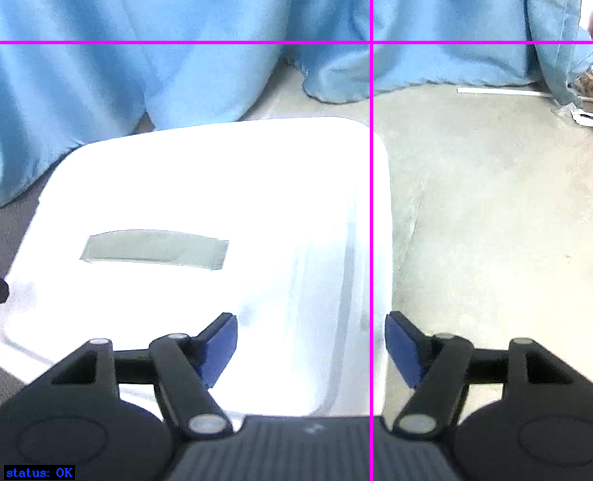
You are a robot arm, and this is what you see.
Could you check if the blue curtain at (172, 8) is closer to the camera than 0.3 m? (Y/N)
N

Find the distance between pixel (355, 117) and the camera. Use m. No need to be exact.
0.54 m

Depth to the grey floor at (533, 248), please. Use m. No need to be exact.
0.36 m

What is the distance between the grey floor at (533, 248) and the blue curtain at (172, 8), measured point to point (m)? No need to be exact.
0.65 m

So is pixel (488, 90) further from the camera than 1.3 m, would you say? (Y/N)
N

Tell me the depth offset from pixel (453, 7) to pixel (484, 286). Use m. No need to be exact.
-0.11 m

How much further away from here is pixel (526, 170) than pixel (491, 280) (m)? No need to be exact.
0.07 m

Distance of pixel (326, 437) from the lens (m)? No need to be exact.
0.05 m

